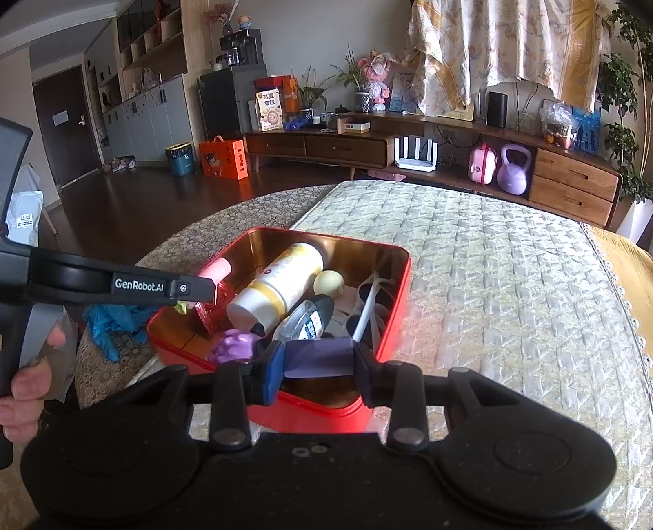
whats closer to the camera the purple toy at column 235, row 347 or the quilted mat at column 510, row 285
=> the purple toy
From the camera, how far is the yellow-white bottle at column 282, row 281 (cm)?
=> 27.9 centimeters
What's the depth to the point at column 112, row 194 (cm)?
=> 257.1 centimeters
Which is nearer to us in this shot, the purple block at column 318, row 357 or the point at column 210, row 273?
=> the purple block at column 318, row 357
nearer the camera? the point at column 466, row 62 or the red tin box at column 394, row 302
=> the red tin box at column 394, row 302
Say the depth of the point at column 525, row 436. I need it in cm.
=> 4.8 centimeters
